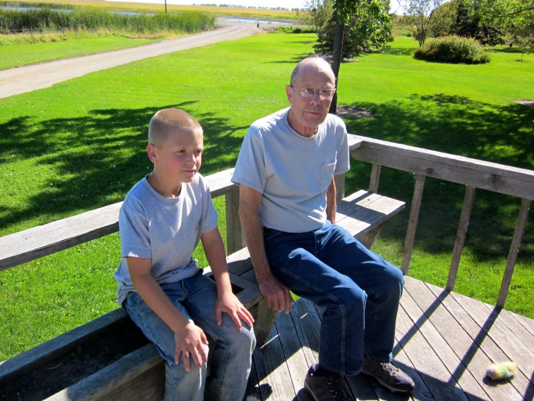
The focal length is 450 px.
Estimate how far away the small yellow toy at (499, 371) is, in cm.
236.3
